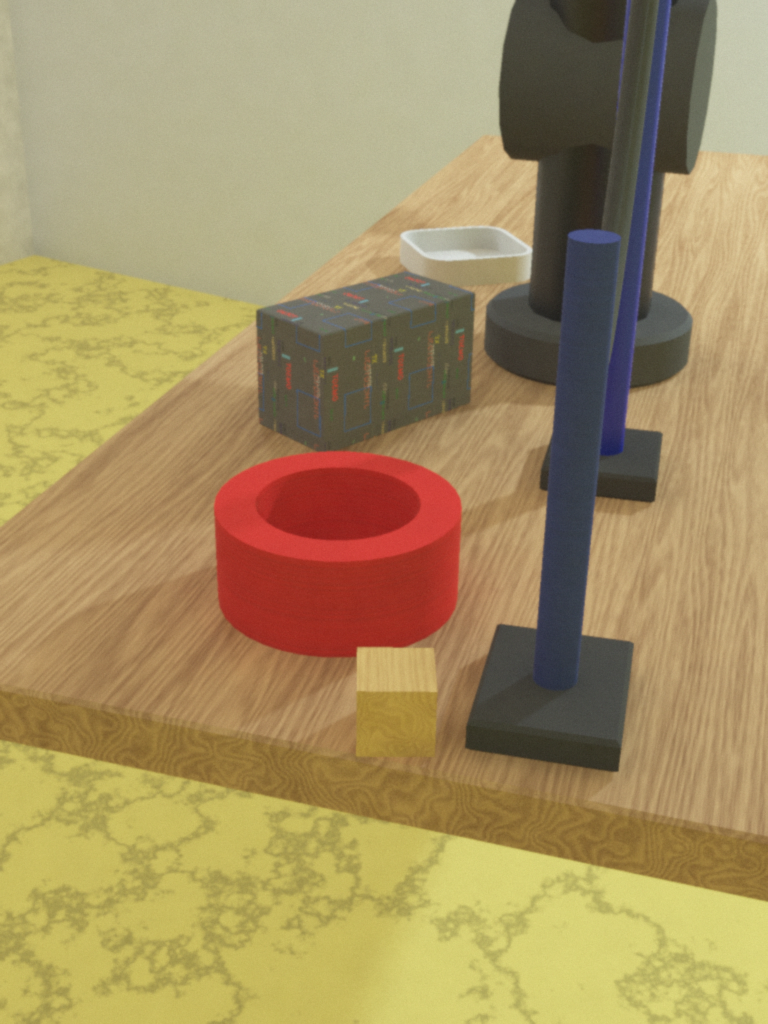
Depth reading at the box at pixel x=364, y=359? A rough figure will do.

30 in

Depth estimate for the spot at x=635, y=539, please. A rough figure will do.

27 in

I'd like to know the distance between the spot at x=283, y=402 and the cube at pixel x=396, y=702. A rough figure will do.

13 in

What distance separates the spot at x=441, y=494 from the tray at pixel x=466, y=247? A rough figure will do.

23 in

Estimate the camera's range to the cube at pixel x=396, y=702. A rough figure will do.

20 in

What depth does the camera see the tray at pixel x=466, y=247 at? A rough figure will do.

46 in

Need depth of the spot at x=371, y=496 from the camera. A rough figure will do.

25 in

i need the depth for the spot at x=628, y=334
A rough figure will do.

28 in

